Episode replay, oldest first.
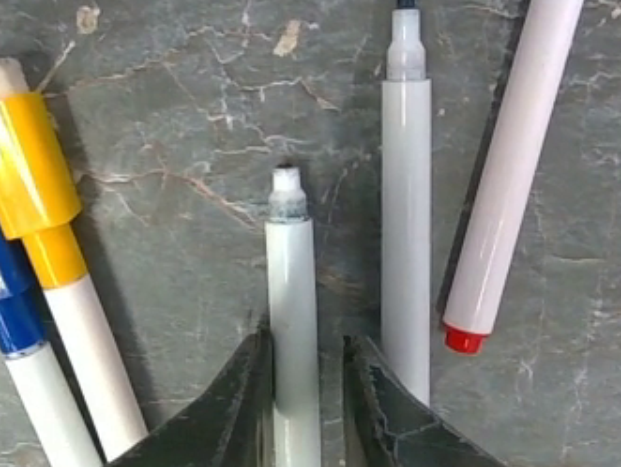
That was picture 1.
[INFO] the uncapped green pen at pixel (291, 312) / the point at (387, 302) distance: 1.9 centimetres.
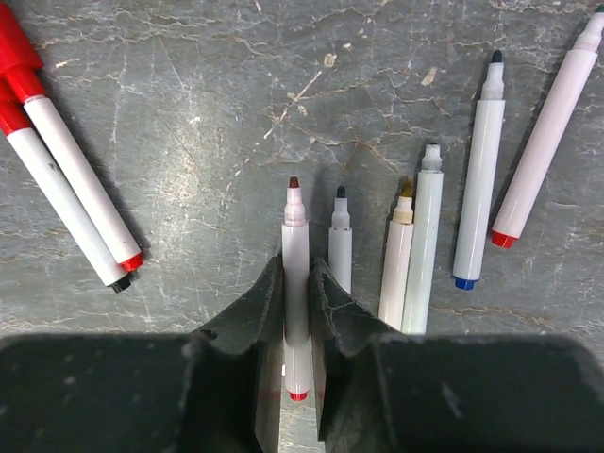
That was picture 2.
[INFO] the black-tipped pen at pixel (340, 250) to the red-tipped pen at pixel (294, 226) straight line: 2.5 centimetres.
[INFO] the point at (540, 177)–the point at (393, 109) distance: 5.8 centimetres.
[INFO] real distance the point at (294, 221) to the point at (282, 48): 6.3 centimetres.
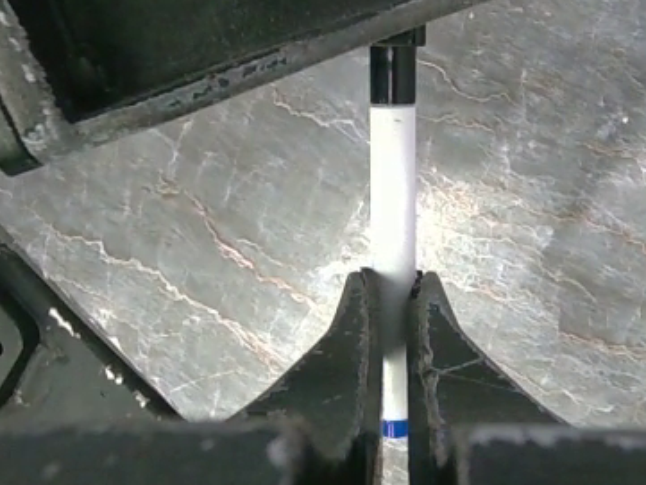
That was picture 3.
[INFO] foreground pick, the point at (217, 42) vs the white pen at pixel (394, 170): The point at (217, 42).
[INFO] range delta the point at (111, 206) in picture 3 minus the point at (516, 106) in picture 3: 7.2 centimetres.
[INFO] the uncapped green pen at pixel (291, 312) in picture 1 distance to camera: 14.0 centimetres.
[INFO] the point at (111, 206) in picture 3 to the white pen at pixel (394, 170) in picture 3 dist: 17.6 centimetres.
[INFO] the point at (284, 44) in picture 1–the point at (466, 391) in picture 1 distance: 8.1 centimetres.
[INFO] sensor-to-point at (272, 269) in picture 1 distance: 14.1 centimetres.
